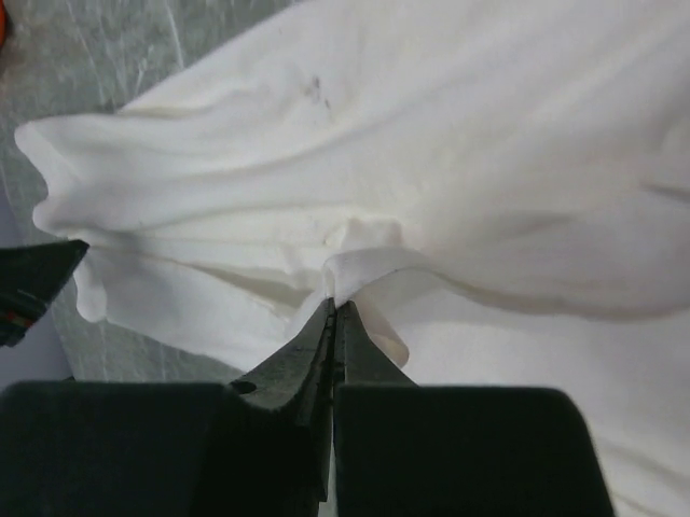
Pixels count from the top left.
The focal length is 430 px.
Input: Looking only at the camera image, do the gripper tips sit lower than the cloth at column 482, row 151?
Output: yes
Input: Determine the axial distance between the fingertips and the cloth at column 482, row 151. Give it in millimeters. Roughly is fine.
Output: 79 mm
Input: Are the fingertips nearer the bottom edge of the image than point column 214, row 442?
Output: no
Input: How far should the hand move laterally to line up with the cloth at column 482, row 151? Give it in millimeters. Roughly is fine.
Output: 63 mm right
